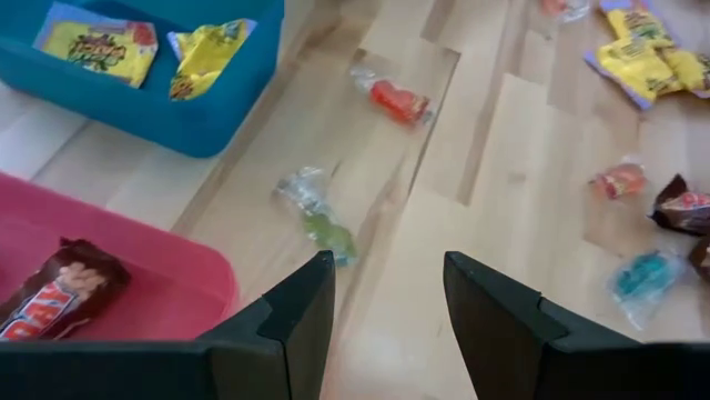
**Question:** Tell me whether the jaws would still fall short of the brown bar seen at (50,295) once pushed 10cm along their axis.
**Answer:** no

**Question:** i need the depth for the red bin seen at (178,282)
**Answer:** about 20.7cm

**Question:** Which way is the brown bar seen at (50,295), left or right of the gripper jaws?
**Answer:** left

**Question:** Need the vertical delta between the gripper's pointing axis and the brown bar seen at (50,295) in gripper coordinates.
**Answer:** 4.3cm down

